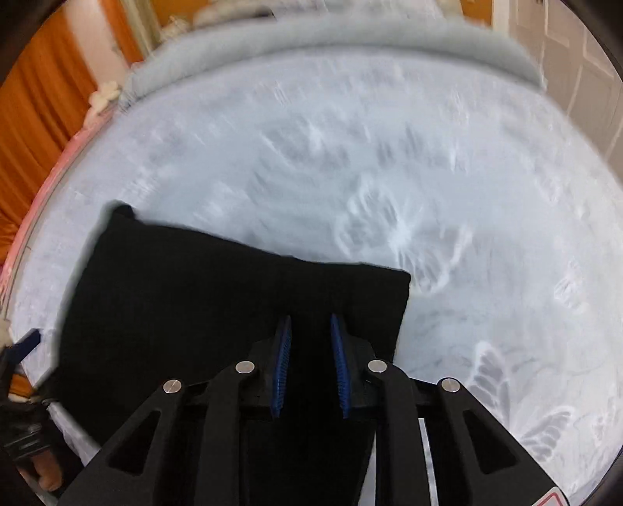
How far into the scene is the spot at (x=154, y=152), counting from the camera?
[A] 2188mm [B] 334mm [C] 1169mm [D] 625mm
B

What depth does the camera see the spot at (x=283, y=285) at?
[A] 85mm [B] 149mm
B

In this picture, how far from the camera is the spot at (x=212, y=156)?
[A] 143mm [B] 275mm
B

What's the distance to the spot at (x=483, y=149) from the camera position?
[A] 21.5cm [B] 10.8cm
A

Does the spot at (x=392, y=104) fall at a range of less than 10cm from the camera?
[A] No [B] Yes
A

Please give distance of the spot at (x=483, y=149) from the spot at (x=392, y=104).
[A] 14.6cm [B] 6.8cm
A

